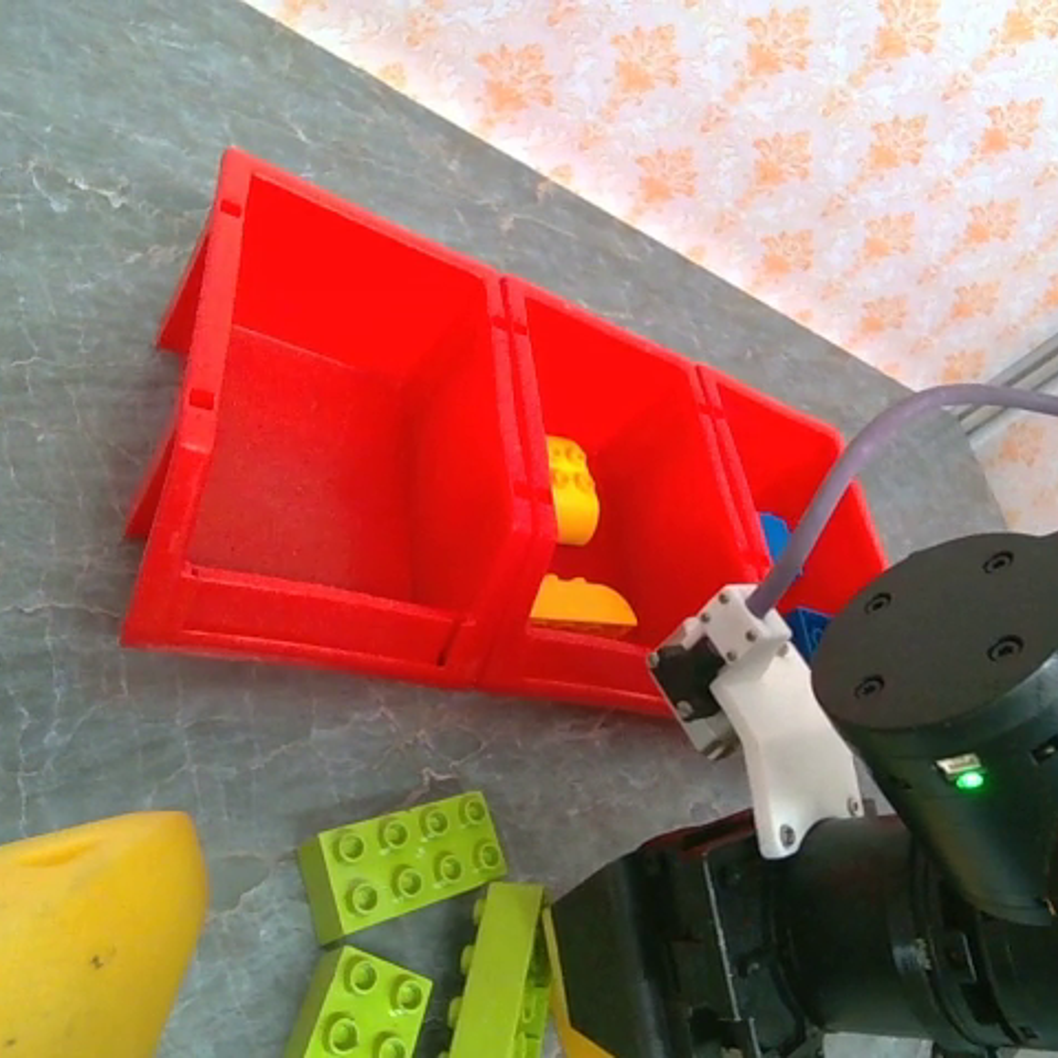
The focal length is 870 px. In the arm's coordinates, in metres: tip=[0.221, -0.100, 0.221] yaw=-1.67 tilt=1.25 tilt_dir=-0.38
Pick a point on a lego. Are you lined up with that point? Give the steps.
Lego: at (503, 964)
Where the gripper would land if it went straight down: below the picture
Error right in the picture ~ 0.104 m
Error up in the picture ~ 0.039 m
Picture right, in the arm's axes = (cos(yaw), sin(yaw)) = (cos(-1.67), sin(-1.67)) = (-0.099, -0.995)
Picture up, in the arm's axes = (-sin(yaw), cos(yaw)) = (0.995, -0.099)
Move = error right * picture right + error up * picture up = 0.104 * (-0.099, -0.995) + 0.039 * (0.995, -0.099) = (0.029, -0.107) m
Goal = tip + move = (0.221, -0.100) + (0.029, -0.107) = (0.250, -0.207) m
Distance to move = sqrt(0.029**2 + (-0.107)**2) = 0.111 m
Lined up (within 0.02 m)? 0.111 >= 0.02, so no
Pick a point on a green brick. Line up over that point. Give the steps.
Green brick: at (382, 869)
Where the gripper would land if it went straight down: below the picture
Error right in the picture ~ 0.059 m
Error up in the picture ~ 0.062 m
Picture right, in the arm's axes = (cos(yaw), sin(yaw)) = (cos(-1.67), sin(-1.67)) = (-0.099, -0.995)
Picture up, in the arm's axes = (-sin(yaw), cos(yaw)) = (0.995, -0.099)
Move = error right * picture right + error up * picture up = 0.059 * (-0.099, -0.995) + 0.062 * (0.995, -0.099) = (0.056, -0.065) m
Goal = tip + move = (0.221, -0.100) + (0.056, -0.065) = (0.277, -0.165) m
Distance to move = sqrt(0.056**2 + (-0.065)**2) = 0.086 m
Lined up before moving (within 0.02 m)? 0.086 >= 0.02, so no
